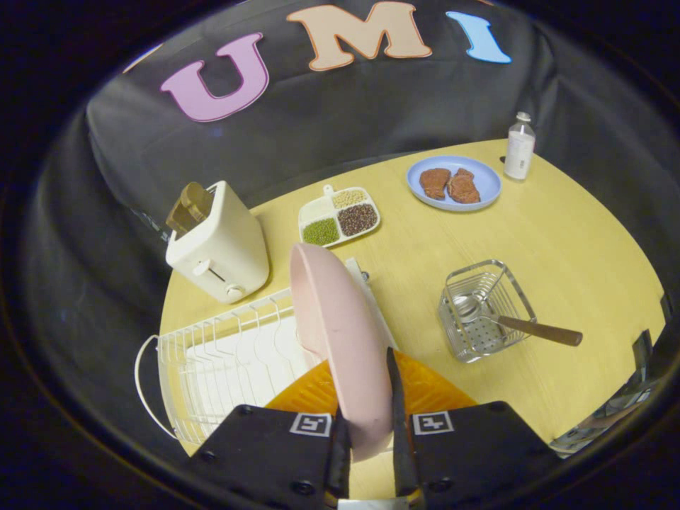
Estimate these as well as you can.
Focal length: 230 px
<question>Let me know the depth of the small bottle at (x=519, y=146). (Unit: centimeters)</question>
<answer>The small bottle at (x=519, y=146) sits about 34.4 centimeters away.</answer>
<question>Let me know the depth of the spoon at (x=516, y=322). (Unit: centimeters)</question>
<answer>The spoon at (x=516, y=322) sits about 16.5 centimeters away.</answer>
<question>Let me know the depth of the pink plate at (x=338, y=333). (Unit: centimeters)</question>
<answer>The pink plate at (x=338, y=333) sits about 8.9 centimeters away.</answer>
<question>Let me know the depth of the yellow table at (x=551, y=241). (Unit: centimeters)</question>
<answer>The yellow table at (x=551, y=241) sits about 29.7 centimeters away.</answer>
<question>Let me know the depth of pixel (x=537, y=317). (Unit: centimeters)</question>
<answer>Pixel (x=537, y=317) sits about 23.6 centimeters away.</answer>
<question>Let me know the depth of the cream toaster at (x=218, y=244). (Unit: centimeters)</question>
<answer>The cream toaster at (x=218, y=244) sits about 29.5 centimeters away.</answer>
